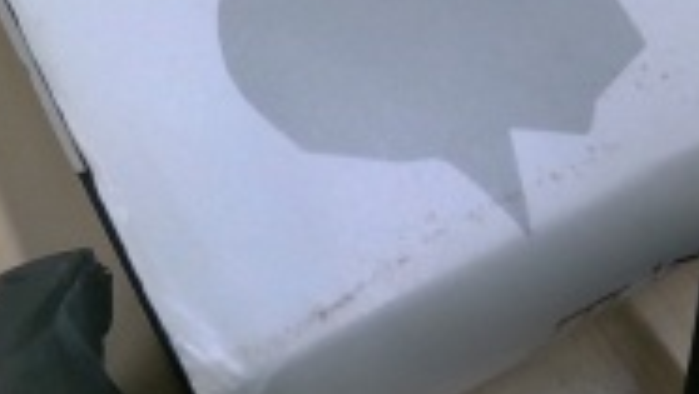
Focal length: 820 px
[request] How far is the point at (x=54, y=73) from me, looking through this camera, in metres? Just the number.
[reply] 0.076
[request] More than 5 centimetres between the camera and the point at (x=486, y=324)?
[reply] yes
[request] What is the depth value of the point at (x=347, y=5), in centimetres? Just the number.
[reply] 8.2
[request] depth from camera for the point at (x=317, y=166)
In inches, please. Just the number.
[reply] 2.8
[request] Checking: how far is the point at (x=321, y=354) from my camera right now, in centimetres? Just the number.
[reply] 6.4
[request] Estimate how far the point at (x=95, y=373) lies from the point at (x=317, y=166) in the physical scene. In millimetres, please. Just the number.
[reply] 35
